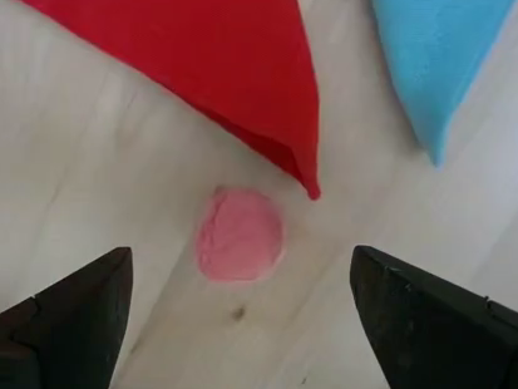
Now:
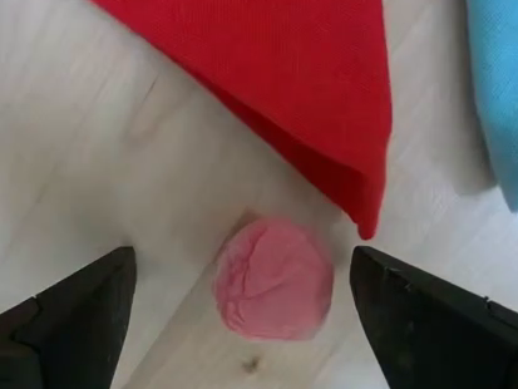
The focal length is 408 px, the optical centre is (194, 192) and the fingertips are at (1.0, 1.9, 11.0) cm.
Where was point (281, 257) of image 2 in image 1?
[242, 217]
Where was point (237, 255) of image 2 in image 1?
[206, 218]
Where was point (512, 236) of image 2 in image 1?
[438, 186]
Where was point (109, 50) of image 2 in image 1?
[98, 74]
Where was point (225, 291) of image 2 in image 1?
[200, 247]
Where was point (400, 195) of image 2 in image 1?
[340, 163]
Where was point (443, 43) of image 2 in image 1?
[359, 35]
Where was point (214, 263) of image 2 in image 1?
[195, 230]
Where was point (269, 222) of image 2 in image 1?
[228, 191]
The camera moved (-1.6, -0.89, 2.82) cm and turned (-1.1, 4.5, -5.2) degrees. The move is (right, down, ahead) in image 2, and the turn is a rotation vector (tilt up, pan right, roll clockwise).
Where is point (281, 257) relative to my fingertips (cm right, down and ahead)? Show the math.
Match in image 1: (242, 217)
Lens distortion: small
Without the rotation = (242, 217) rotated by (1.1, -4.5, 5.2) degrees = (208, 212)
Disparity in x = 208 - 281 = -73 px
Pixels from centre = 208 - 194 = 14 px
Depth = (focal length × move right - pixels from centre × move ahead) / disparity = (408 × (-1.6) - 14 × 2.82) / (-73) = (-652.8 - 39.48) / (-73) = -692.28 / (-73) = 9.5 cm
Right of the camera = (x - centre x) × depth / focal length = (281 - 194) × 9.5 / 408 = 2.0 cm
Down from the camera = (y - centre y) × depth / focal length = (257 - 192) × 9.5 / 408 = 1.5 cm
From the fingertips = (right, down, depth) - fingertips = (2.0, 1.5, 9.5) - (1.0, 1.9, 11.0) = (1.0, -0.4, -1.5) cm
Is that point where the fingertips would close? yes
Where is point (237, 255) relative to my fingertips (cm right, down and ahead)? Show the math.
Match in image 1: (206, 218)
Lens distortion: small
Without the rotation = (206, 218) rotated by (1.1, -4.5, 5.2) degrees = (172, 210)
Disparity in x = 172 - 237 = -65 px
Pixels from centre = 172 - 194 = -22 px
Depth = (focal length × move right - pixels from centre × move ahead) / disparity = (408 × (-1.6) - (-22) × 2.82) / (-65) = (-652.8 - (-62.04)) / (-65) = -590.76 / (-65) = 9.1 cm
Right of the camera = (x - centre x) × depth / focal length = (237 - 194) × 9.1 / 408 = 1.0 cm
Down from the camera = (y - centre y) × depth / focal length = (255 - 192) × 9.1 / 408 = 1.4 cm
From the fingertips = (right, down, depth) - fingertips = (1.0, 1.4, 9.1) - (1.0, 1.9, 11.0) = (0.0, -0.5, -1.9) cm
Is that point where the fingertips would close? maybe
